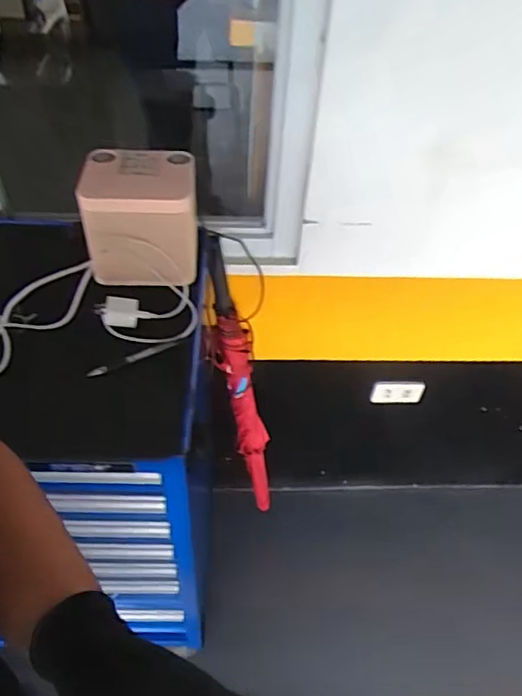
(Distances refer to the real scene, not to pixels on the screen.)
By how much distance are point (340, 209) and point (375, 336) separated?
1.090ft

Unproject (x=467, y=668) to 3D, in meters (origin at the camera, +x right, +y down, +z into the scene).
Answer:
(0.666, 1.035, 1.777)

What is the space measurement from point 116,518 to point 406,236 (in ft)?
2.30

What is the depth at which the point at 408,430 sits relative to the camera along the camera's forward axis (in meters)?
1.47

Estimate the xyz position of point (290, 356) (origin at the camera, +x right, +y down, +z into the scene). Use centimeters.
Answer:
(6.8, 1.9, 125.3)

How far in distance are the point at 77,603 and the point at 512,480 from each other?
1.65 m

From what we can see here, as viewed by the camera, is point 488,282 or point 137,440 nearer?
point 137,440

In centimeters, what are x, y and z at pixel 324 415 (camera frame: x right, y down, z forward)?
(16.2, 17.1, 140.5)

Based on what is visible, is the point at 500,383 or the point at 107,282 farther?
the point at 500,383

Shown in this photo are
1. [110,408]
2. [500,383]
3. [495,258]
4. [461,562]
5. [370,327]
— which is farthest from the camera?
[461,562]

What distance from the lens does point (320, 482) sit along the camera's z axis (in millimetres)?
1647

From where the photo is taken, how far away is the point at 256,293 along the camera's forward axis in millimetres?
1116

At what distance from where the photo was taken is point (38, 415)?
82.5 centimetres

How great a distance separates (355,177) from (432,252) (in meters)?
0.22

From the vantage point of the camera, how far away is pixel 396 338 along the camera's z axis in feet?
3.96

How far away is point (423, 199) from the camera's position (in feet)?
3.19

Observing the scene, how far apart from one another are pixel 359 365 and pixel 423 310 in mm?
207

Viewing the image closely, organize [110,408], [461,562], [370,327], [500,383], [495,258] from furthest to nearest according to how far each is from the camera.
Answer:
[461,562] > [500,383] > [370,327] > [495,258] > [110,408]

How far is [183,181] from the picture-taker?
794mm

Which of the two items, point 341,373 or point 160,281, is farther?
point 341,373

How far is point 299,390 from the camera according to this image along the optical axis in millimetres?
1333

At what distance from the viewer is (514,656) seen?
180.1cm

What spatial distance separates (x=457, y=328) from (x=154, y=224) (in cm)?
71.7
